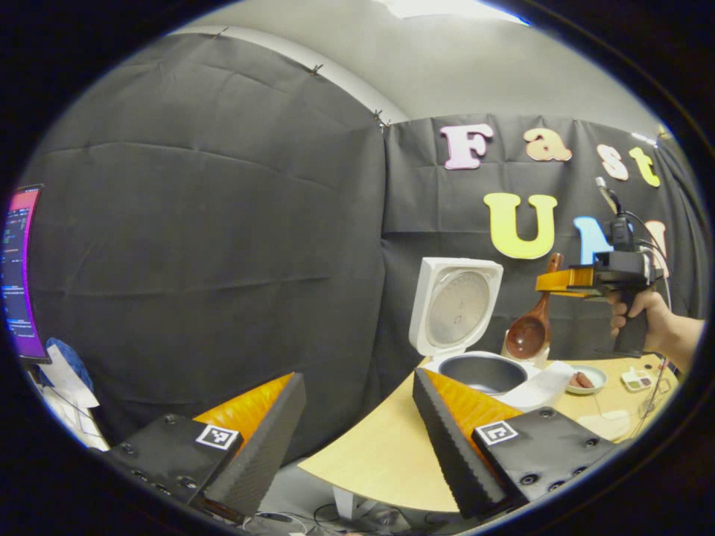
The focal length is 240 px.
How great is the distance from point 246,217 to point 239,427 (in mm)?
682

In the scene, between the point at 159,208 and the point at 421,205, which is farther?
the point at 421,205

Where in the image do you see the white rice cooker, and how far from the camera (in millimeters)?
(464, 365), 553 millimeters

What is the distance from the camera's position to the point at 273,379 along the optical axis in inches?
28.41

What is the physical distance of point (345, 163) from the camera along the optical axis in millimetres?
1002

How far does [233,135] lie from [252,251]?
426 millimetres

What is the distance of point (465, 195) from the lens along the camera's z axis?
1.026m

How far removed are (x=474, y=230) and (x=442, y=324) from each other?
0.666 metres

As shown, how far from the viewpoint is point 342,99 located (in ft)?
3.153

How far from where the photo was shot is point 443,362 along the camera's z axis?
1.710ft

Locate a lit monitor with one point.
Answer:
(16, 276)

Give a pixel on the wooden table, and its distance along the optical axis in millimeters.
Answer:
(382,447), 371 millimeters

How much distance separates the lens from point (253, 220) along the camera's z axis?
66.4 centimetres

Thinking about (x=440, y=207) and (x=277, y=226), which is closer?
(x=277, y=226)

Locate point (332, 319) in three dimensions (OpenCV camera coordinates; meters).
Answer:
(-0.103, 0.244, 0.961)

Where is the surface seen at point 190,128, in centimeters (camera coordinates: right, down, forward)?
(-46.7, -45.2, 43.0)

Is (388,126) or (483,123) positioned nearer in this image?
(483,123)

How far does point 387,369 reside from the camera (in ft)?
3.877

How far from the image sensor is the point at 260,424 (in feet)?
0.258

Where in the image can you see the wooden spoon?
(531, 330)

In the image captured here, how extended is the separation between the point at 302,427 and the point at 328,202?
1121mm
